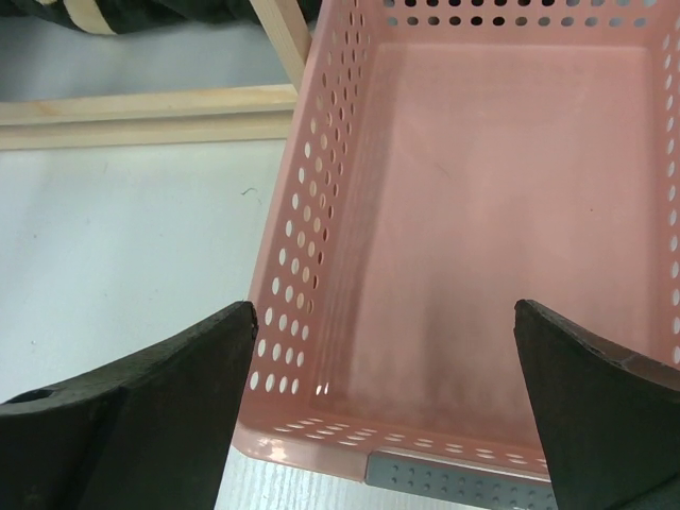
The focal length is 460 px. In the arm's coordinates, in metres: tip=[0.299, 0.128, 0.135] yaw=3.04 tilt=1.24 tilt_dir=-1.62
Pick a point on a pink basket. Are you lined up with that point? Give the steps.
Pink basket: at (519, 162)
Going straight down, the gripper lands at: (416, 359)
Gap right in the image: about 0.069 m
Gap up in the image: about 0.124 m
Image right, in the arm's axes = (cos(yaw), sin(yaw)) = (cos(3.04), sin(3.04)) = (-0.995, 0.101)
Image up, in the arm's axes = (-sin(yaw), cos(yaw)) = (-0.101, -0.995)
Move = gap right * image right + gap up * image up = 0.069 * (-0.995, 0.101) + 0.124 * (-0.101, -0.995) = (-0.081, -0.116) m
Goal = tip + move = (0.299, 0.128) + (-0.081, -0.116) = (0.218, 0.012) m
Distance to move = sqrt((-0.081)^2 + (-0.116)^2) = 0.141 m
Lined up (within 0.02 m)? 0.141 >= 0.02, so no
